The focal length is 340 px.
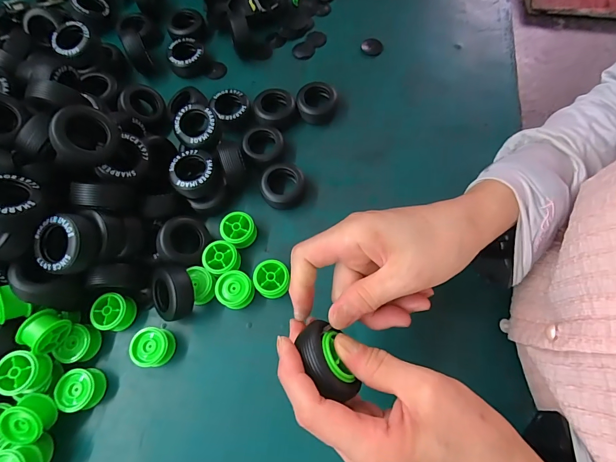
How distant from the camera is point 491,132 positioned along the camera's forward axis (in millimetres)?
394

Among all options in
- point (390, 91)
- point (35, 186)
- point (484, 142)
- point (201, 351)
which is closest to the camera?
point (35, 186)

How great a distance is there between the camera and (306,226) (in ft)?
1.196

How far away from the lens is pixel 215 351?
32.3 centimetres

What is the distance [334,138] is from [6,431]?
0.404 m

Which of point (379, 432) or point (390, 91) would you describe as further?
point (390, 91)

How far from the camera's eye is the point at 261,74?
43.9cm

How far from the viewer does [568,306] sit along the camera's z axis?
22.7 centimetres

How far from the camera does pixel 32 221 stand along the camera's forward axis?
0.892 feet

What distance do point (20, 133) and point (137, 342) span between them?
210mm

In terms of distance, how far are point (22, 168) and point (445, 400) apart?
14.94 inches

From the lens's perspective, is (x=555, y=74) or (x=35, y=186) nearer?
(x=35, y=186)

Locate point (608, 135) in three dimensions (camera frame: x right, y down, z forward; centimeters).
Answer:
(23.2, -7.3, 26.0)

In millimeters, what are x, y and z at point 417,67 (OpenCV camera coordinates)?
(142, -211, 436)

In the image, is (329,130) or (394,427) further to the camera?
(329,130)

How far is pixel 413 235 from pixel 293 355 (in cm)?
10.5

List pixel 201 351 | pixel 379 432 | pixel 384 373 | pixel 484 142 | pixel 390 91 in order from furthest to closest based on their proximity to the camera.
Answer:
1. pixel 390 91
2. pixel 484 142
3. pixel 201 351
4. pixel 384 373
5. pixel 379 432

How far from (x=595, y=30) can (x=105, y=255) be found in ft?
5.763

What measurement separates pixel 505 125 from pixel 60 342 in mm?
513

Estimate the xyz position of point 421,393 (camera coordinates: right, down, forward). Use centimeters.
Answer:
(6.5, 9.3, 19.5)

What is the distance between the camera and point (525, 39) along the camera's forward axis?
1259mm

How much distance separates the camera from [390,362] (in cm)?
21.0

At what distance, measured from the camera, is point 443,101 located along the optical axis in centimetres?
41.8
